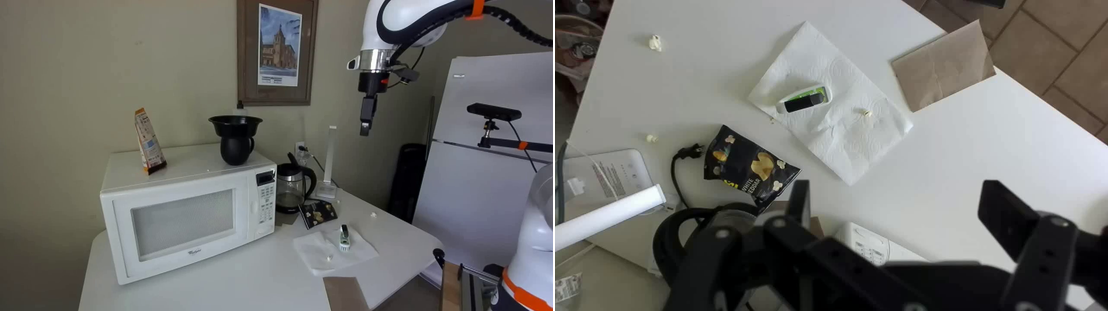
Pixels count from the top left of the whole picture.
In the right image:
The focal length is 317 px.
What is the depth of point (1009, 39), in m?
1.283
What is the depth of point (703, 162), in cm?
61.8
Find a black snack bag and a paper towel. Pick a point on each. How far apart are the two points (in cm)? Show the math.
Black snack bag: at (750, 166), depth ≈ 61.3 cm
Paper towel: at (852, 139), depth ≈ 63.2 cm
Difference in the image plane ≈ 20.8 cm
Depth difference = 63.2 - 61.3 = 1.9 cm
Distance = √(difference in the image plane² + depth difference²) = √(20.8² + 1.9²) = 20.9 cm
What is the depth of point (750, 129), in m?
0.637
